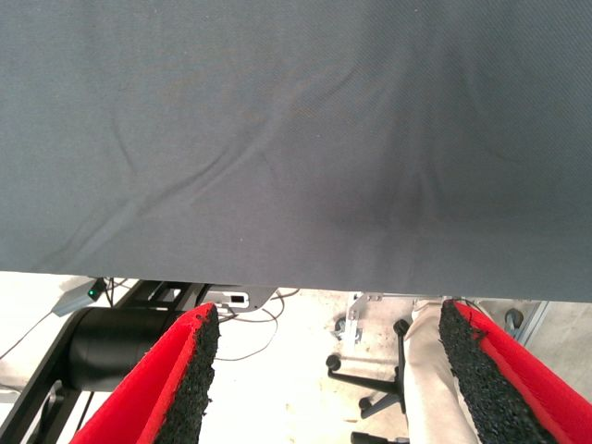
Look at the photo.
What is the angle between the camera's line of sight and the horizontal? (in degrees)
58
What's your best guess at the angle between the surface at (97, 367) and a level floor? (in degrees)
31
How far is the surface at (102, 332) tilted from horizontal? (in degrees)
79
